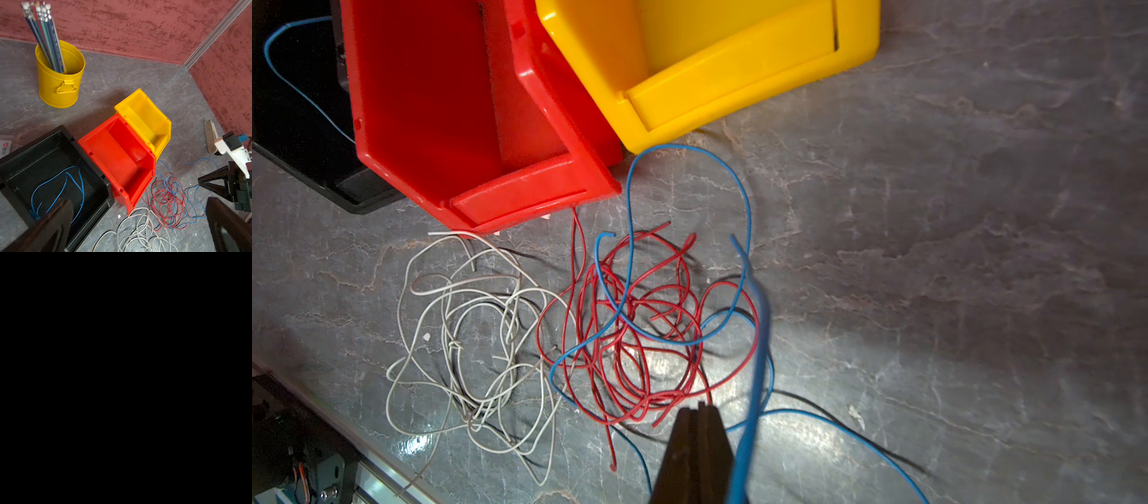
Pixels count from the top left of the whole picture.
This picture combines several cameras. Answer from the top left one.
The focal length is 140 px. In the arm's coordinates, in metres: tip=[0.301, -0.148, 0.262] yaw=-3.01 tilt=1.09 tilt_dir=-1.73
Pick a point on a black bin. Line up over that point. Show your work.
Black bin: at (30, 150)
Spot straight below the gripper: (81, 213)
Gap right in the image ≈ -0.107 m
Gap up in the image ≈ 0.084 m
Image right, in the arm's axes = (cos(yaw), sin(yaw)) = (cos(-3.01), sin(-3.01)) = (-0.991, -0.131)
Image up, in the arm's axes = (-sin(yaw), cos(yaw)) = (0.131, -0.991)
Move = gap right · image right + gap up · image up = -0.107 · (-0.991, -0.131) + 0.084 · (0.131, -0.991) = (0.117, -0.069) m
New position = tip + move = (0.301, -0.148) + (0.117, -0.069) = (0.418, -0.217) m
Distance to move = √(0.117² + (-0.069)²) = 0.136 m
Lined up to begin with (within 0.02 m)? 0.136 ≥ 0.02, so no
